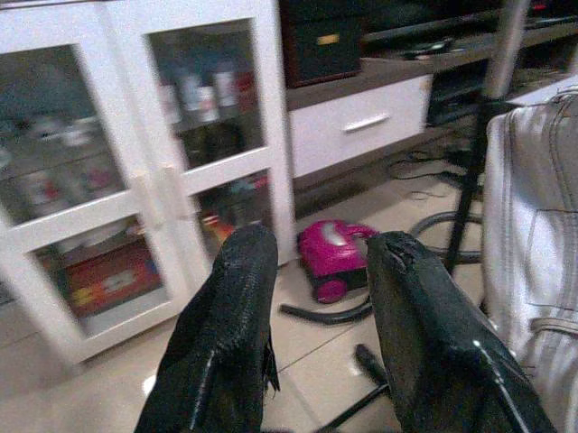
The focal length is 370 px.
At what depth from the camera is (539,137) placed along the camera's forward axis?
30.4cm

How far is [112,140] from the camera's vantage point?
2.436 feet

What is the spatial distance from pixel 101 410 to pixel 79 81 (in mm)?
735

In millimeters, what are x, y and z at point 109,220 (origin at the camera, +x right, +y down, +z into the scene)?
(-399, 10, 803)

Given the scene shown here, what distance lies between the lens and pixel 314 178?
1.102 metres

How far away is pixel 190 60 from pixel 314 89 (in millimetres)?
330

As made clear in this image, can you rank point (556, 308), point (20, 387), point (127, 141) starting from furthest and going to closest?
point (20, 387) > point (127, 141) > point (556, 308)

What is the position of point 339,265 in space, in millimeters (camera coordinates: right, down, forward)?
(131, 138, 1030)

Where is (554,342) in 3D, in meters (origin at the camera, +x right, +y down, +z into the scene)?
(0.205, 0.099, 0.287)

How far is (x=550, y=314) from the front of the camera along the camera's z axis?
0.971 feet

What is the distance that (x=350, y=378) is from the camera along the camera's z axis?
89.7 cm

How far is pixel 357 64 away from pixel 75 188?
2.575 feet

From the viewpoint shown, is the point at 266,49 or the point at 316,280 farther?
the point at 316,280

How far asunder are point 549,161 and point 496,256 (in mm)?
92

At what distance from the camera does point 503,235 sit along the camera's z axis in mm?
329

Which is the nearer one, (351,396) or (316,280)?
(351,396)

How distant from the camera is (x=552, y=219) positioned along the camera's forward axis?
306mm

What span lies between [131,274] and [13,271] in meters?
0.302

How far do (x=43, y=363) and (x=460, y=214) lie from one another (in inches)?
42.24

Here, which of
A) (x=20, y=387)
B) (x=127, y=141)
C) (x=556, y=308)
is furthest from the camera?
(x=20, y=387)

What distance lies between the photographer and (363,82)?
1038mm

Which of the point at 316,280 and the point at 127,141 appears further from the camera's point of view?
the point at 316,280

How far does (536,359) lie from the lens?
0.962 ft
